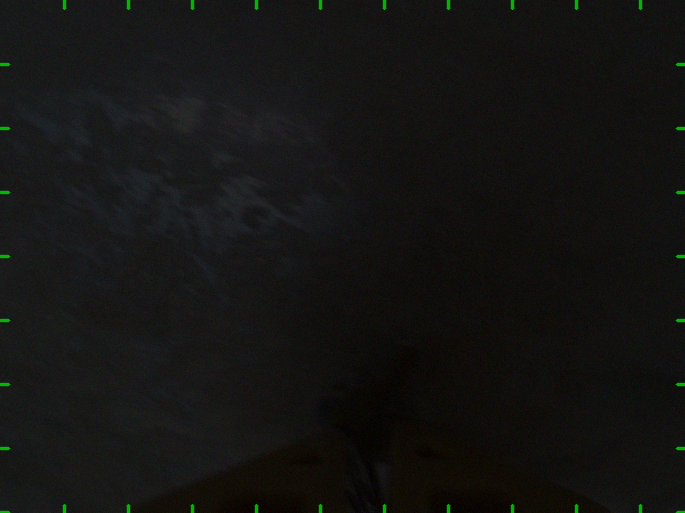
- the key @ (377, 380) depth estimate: 3.3 inches.
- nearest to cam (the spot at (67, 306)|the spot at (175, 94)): The spot at (175, 94).
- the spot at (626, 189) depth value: 2.3 inches.
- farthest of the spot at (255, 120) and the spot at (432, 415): The spot at (432, 415).
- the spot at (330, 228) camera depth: 2.8 inches.
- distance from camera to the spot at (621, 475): 3.3 inches.
